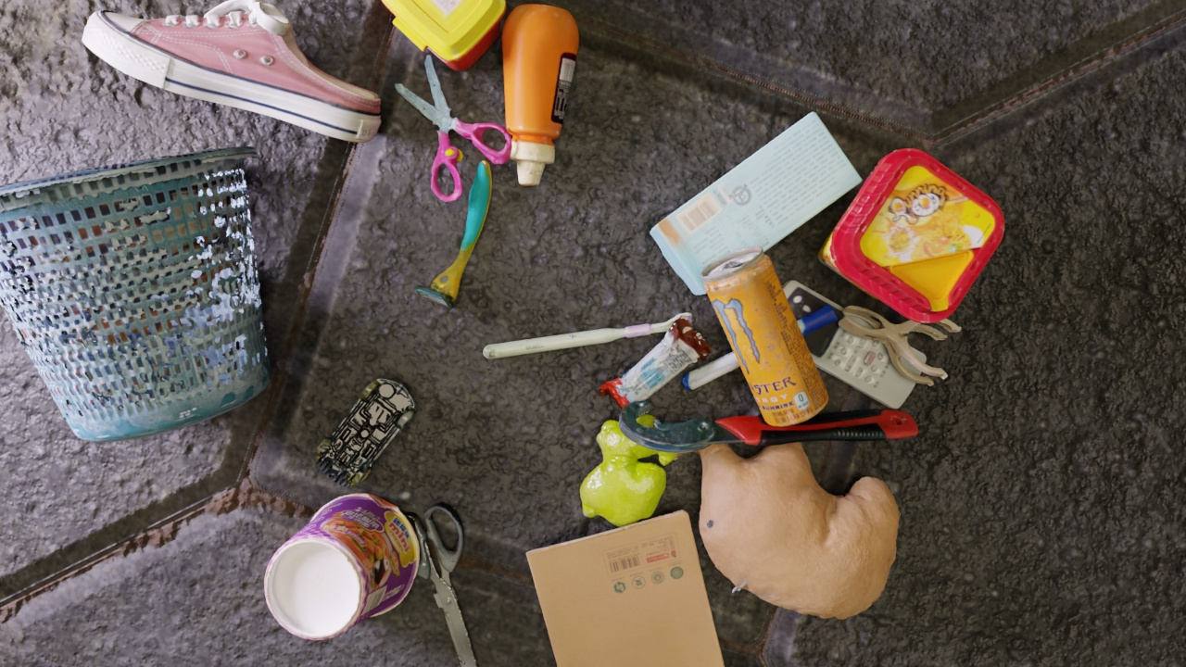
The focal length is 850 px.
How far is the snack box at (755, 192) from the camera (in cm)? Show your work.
Edges: (670, 267), (838, 145)
Physical size ~ 18.2 cm
Apparent size = sqrt((838 - 670)**2 + (267 - 145)**2) = 208 px
Depth = focal length * physical size / apparent size = 850 * 18.2 / 208 = 74.4 cm
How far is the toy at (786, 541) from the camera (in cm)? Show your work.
Edges: (699, 527), (899, 527)
Physical size ~ 17.5 cm
Apparent size = 899 - 699 = 200 px
Depth = focal length * physical size / apparent size = 850 * 17.5 / 200 = 74.4 cm
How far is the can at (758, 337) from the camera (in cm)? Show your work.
Edges: (729, 255), (800, 423)
Physical size ~ 15.2 cm
Apparent size = sqrt((800 - 729)**2 + (423 - 255)**2) = 182 px
Depth = focal length * physical size / apparent size = 850 * 15.2 / 182 = 71.0 cm
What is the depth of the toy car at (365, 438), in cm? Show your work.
Edges: (403, 384), (329, 478)
Physical size ~ 10.6 cm
Apparent size = sqrt((403 - 329)**2 + (478 - 384)**2) = 120 px
Depth = focal length * physical size / apparent size = 850 * 10.6 / 120 = 75.1 cm
